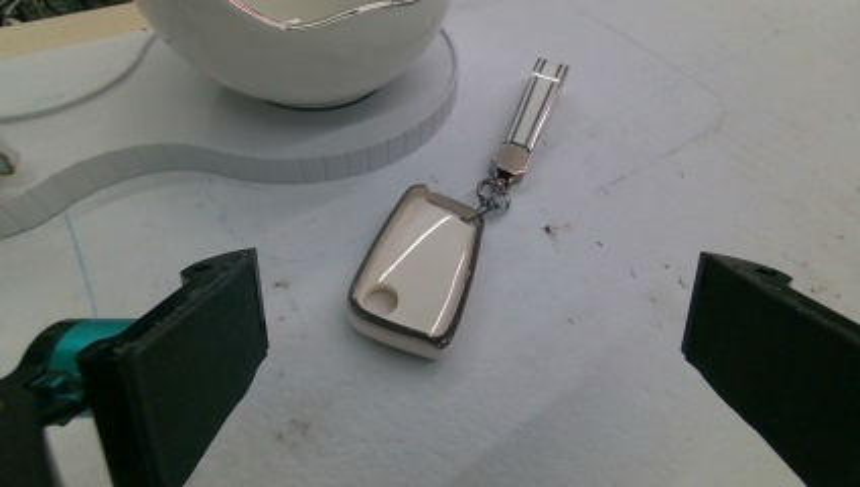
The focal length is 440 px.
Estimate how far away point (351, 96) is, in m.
0.197
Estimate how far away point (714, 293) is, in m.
0.086
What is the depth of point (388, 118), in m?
0.213
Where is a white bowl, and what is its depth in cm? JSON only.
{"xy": [303, 53], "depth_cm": 16.0}
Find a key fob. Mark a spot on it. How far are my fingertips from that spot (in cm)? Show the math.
Where the fingertips would meet: at (467, 272), depth ≈ 11.4 cm
Key fob: at (412, 279), depth ≈ 16.0 cm
Ahead = object depth − fingertip depth = 16.0 − 11.4 = 4.6 cm
Right of the fingertips ≈ -1.6 cm
Down from the fingertips ≈ 0.5 cm
Straight-line distance = √(ahead² + right² + down²) = √(4.6² + (-1.6)² + 0.5²) = 4.9 cm
